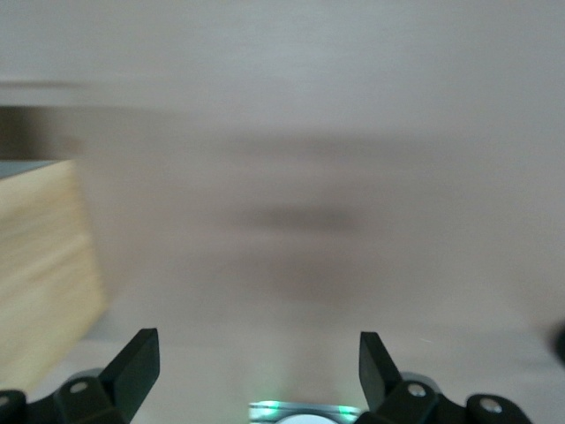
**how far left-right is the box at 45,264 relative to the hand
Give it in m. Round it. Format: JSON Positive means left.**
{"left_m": 0.29}

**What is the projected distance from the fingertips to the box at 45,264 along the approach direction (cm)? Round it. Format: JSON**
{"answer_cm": 27}

